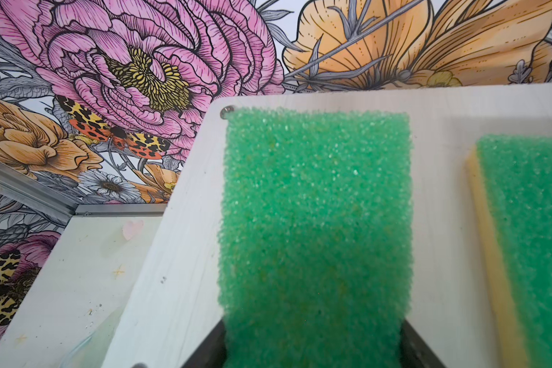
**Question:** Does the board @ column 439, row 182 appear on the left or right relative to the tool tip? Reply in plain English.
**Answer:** The lateral correction needed for the board @ column 439, row 182 is to the right.

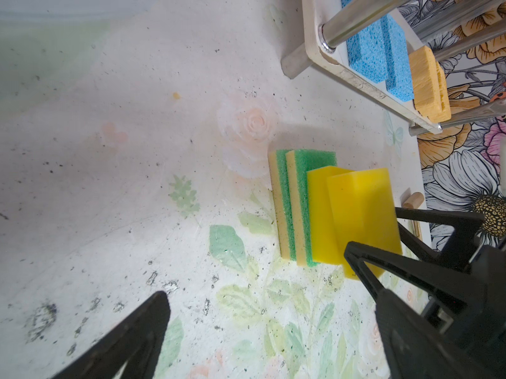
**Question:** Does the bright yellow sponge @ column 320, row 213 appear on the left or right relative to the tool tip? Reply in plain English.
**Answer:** The lateral correction needed for the bright yellow sponge @ column 320, row 213 is to the right.

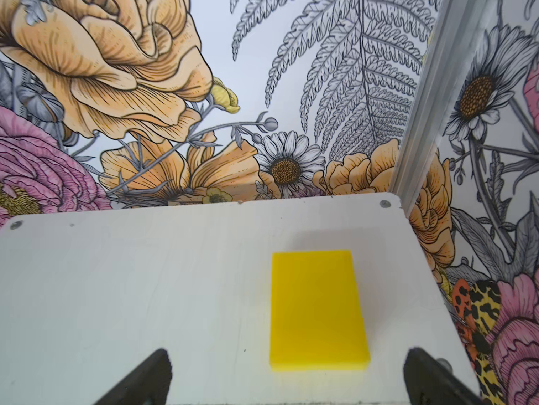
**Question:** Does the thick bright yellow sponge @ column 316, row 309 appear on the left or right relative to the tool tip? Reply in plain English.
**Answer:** The lateral correction needed for the thick bright yellow sponge @ column 316, row 309 is to the right.

